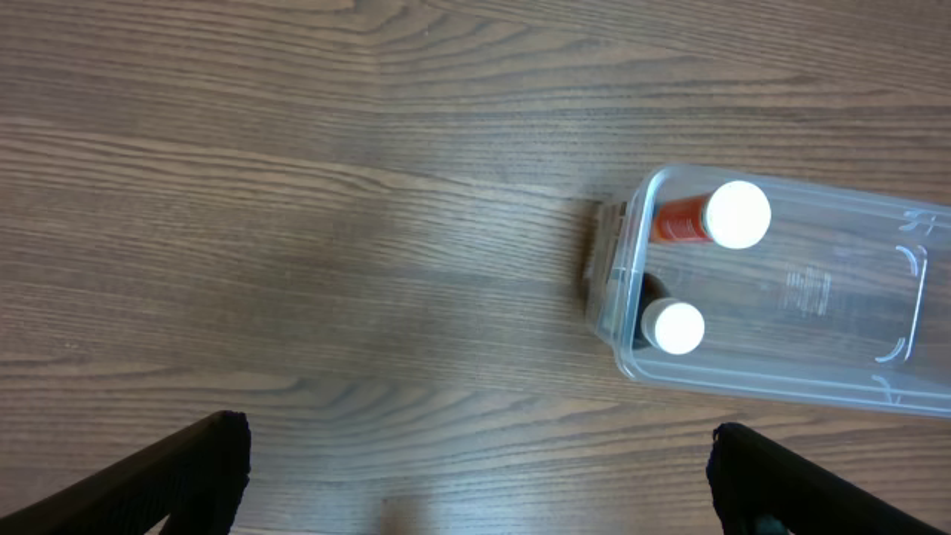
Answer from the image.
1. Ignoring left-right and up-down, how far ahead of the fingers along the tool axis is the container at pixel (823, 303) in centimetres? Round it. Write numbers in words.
Twenty-eight centimetres.
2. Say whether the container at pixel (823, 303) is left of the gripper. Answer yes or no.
No.
